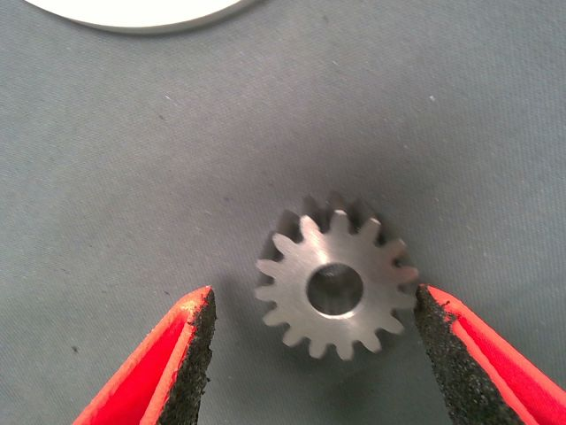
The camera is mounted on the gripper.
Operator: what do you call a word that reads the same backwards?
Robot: A palindrome
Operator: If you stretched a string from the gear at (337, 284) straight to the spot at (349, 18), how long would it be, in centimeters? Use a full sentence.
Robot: The distance from the gear at (337, 284) to the spot at (349, 18) is 7.5 centimeters.
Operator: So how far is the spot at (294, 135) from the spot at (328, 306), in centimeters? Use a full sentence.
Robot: The spot at (294, 135) and the spot at (328, 306) sit about 4.9 centimeters from each other.
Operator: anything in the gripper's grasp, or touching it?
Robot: Doesn't look like it's holding anything
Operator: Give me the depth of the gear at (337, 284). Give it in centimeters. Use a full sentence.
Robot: The camera sees the gear at (337, 284) at a depth of 10.2 centimeters.
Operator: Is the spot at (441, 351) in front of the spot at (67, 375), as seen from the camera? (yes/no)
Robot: Yes.
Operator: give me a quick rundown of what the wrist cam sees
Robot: A small metal gear with a round center hole sits over a plain dark grey surface. Two red fingers with dark, rough-looking pads come in from the bottom corners. Part of a white object with a curved edge shows at the top left.
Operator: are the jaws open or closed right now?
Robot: The gripper is open, with a clear gap between its two fingers.
